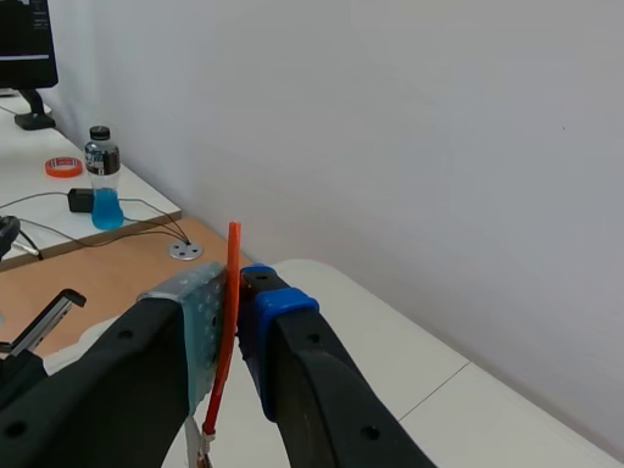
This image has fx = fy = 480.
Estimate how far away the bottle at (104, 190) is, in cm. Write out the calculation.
Physical size ≈ 22.6 cm
Edge pixels: (100, 125), (107, 229)
Size in pixels = sqrt((107 - 100)^2 + (229 - 125)^2) = 104 px
Distance = focal length * physical size / size in pixels = 480 * 22.6 / 104 = 104.3 cm
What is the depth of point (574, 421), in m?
0.630
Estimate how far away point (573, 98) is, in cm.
51.2
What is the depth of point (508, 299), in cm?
64.5
